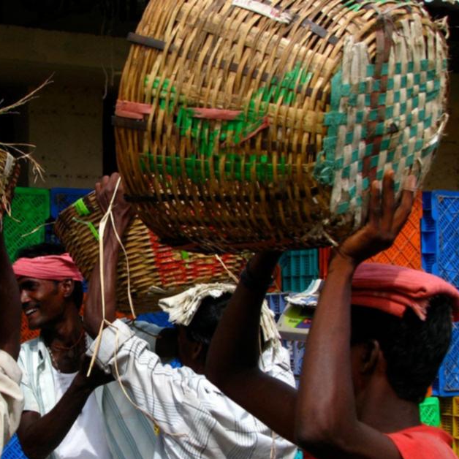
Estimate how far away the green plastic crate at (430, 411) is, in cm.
567.2
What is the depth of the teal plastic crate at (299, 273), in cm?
535.5
